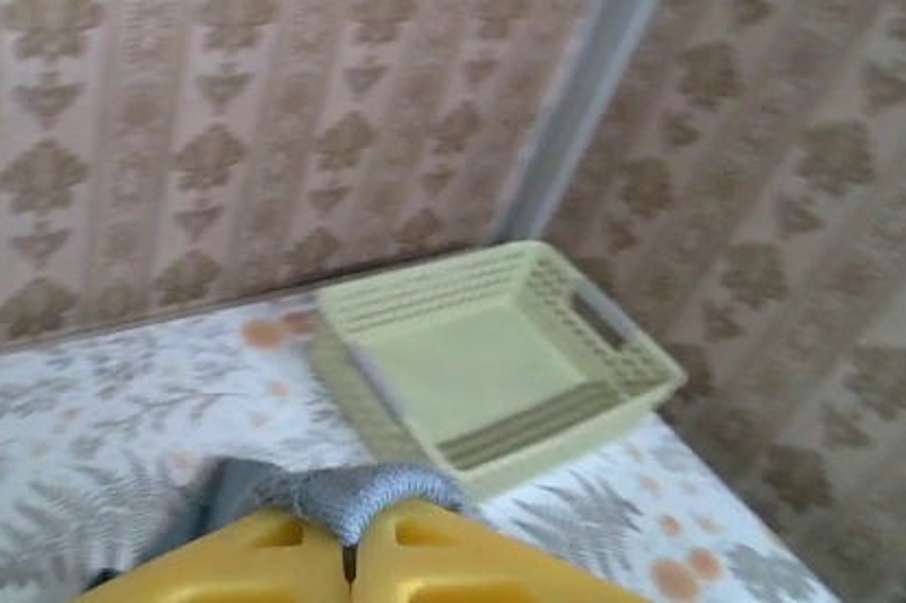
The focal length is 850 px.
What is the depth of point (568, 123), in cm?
94.0
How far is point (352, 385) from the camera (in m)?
0.719
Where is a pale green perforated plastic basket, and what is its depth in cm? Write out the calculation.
Pixel: (487, 365)
Edge pixels: (444, 258), (546, 468)
Span in pixels = √((546 - 444)² + (468 - 258)²) = 233 px
True span ≈ 21.8 cm
Distance = focal length × true span / span in pixels = 850 × 21.8 / 233 = 79.5 cm
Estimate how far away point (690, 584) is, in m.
0.693
